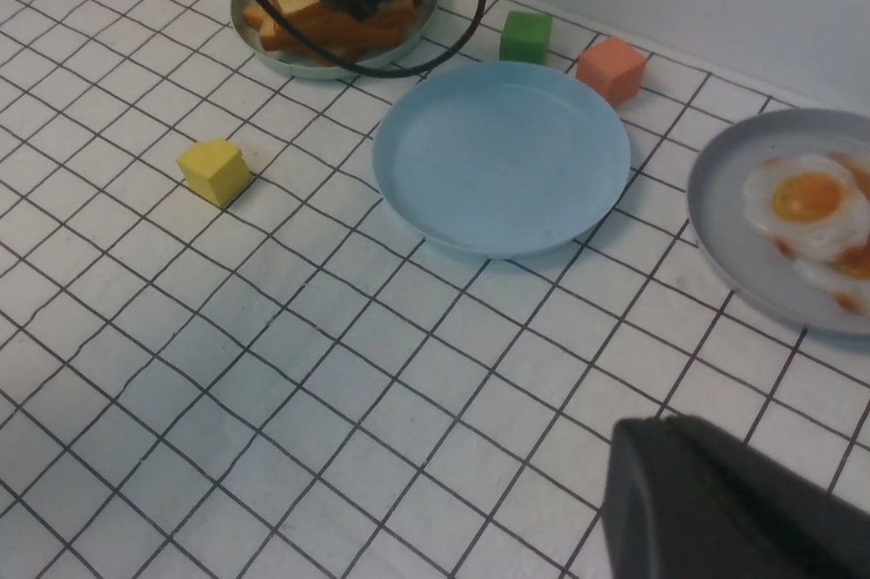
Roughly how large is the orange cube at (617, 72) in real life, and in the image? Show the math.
True size: about 5.0 cm
Edge pixels: (587, 50), (638, 88)
Size in pixels = sqrt((638 - 587)^2 + (88 - 50)^2) = 64 px
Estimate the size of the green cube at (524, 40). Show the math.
True size: about 3.8 cm
Edge pixels: (522, 61), (529, 13)
Size in pixels = sqrt((529 - 522)^2 + (61 - 13)^2) = 49 px
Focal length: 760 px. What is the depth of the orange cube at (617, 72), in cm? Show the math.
Distance = focal length * true size / size in pixels = 760 * 5.0 / 64 = 59.4 cm
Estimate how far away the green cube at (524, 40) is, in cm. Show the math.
Distance = focal length * true size / size in pixels = 760 * 3.8 / 49 = 58.9 cm
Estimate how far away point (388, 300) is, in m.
0.53
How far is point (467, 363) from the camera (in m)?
0.49
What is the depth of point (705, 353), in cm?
48.1
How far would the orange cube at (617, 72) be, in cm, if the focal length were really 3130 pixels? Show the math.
Distance = focal length * true size / size in pixels = 3130 * 5.0 / 64 = 244.5 cm
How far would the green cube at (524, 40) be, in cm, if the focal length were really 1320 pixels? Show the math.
Distance = focal length * true size / size in pixels = 1320 * 3.8 / 49 = 102.4 cm
